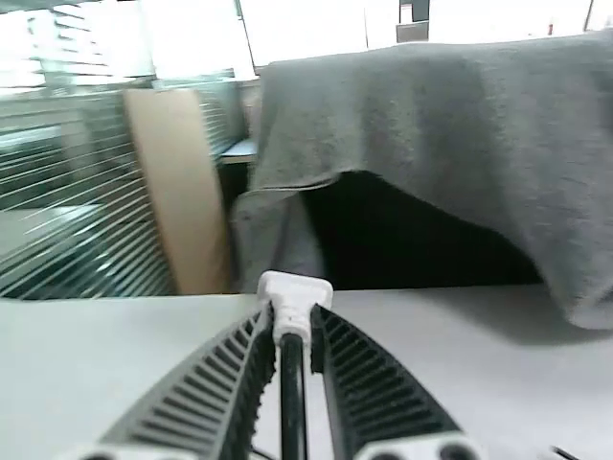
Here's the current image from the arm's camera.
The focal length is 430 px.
The distance between the camera and point <433, 131> comes out to 35.2 centimeters.
In camera coordinates, point <459, 225> has a depth of 40.7 centimeters.
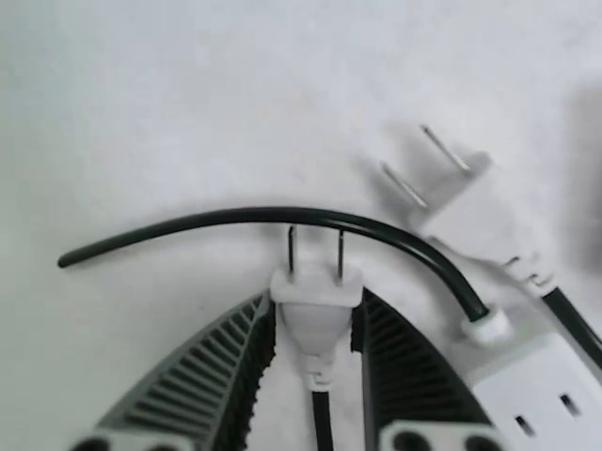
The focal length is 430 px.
The distance between the camera and point <439, 404> comes out to 8.6 centimeters.
In camera coordinates, point <22, 396> has a depth of 17.2 centimeters.
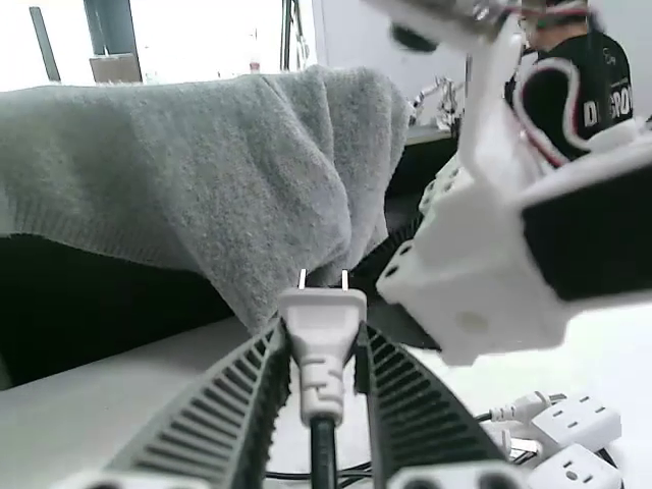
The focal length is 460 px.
The distance between the camera and point <283, 337> comes out to 12.4 centimeters.
In camera coordinates, point <406, 396> has a depth of 10.0 centimeters.
